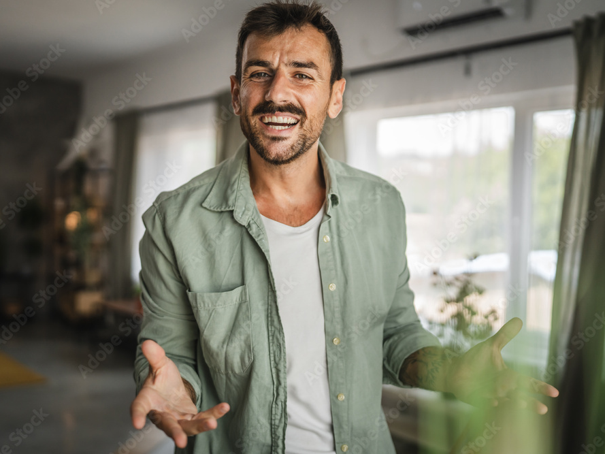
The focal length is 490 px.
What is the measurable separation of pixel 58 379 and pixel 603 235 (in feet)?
13.1

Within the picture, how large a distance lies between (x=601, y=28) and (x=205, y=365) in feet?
7.52

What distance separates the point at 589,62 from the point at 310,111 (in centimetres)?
186

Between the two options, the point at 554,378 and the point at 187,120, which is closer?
the point at 554,378

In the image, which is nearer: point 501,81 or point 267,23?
point 267,23

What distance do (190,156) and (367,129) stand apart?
195 centimetres

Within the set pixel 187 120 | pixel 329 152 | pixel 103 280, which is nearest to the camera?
pixel 329 152

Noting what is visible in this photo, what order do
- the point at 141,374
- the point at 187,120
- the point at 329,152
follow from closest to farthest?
the point at 141,374 → the point at 329,152 → the point at 187,120

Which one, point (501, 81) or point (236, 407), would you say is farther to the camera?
point (501, 81)

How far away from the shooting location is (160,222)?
42.7 inches

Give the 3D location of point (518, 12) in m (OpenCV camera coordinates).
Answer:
(1.14, -1.13, 2.62)

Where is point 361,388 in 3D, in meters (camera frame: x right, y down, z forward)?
(0.13, 0.36, 1.11)

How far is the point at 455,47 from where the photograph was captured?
9.36ft

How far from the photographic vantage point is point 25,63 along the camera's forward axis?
5.30 metres

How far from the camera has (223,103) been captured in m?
3.99

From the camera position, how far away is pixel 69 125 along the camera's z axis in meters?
6.11

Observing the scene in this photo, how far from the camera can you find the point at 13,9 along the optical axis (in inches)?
146

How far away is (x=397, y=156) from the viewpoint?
318cm

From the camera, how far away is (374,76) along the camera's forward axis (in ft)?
10.5

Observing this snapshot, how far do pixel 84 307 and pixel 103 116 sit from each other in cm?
217

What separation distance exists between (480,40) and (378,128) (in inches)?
31.7

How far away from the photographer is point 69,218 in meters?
5.53

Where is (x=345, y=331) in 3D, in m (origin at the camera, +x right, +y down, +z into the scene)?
(0.09, 0.23, 1.09)
